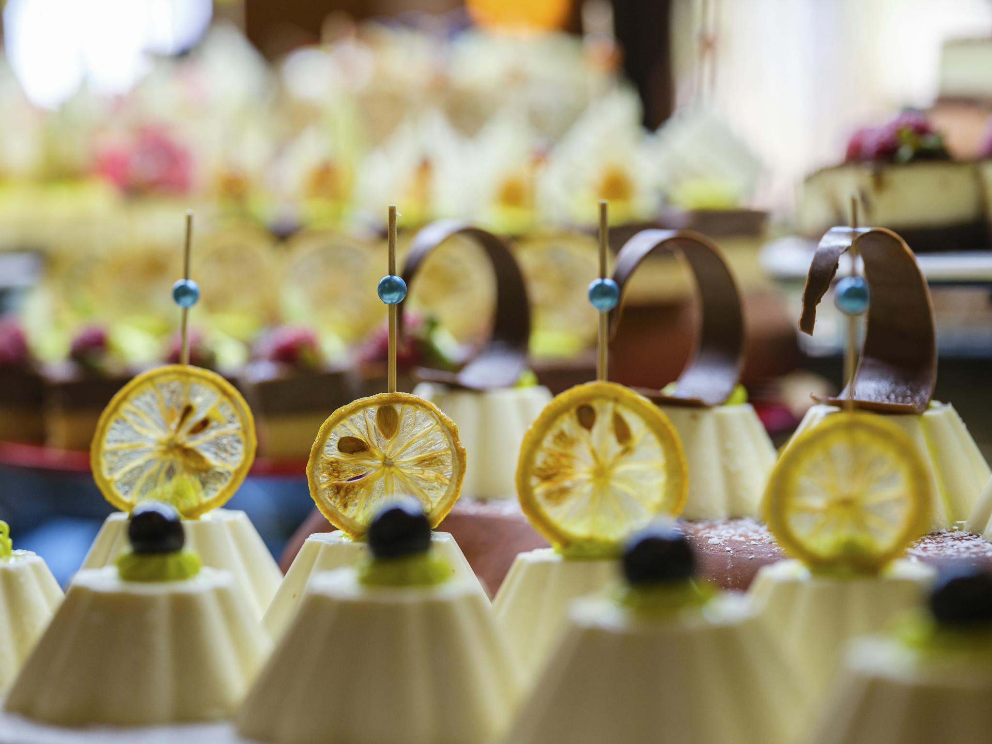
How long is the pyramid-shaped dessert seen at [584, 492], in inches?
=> around 4.2 in
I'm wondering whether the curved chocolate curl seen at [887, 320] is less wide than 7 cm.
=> yes
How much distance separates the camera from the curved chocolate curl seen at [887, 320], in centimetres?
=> About 48.9 cm from the camera.
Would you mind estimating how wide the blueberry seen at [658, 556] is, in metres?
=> It's about 0.014 m across.
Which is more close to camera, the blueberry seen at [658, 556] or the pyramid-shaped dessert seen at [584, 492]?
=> The blueberry is nearer.
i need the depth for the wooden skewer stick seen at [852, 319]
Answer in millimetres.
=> Somewhere near 411 mm.
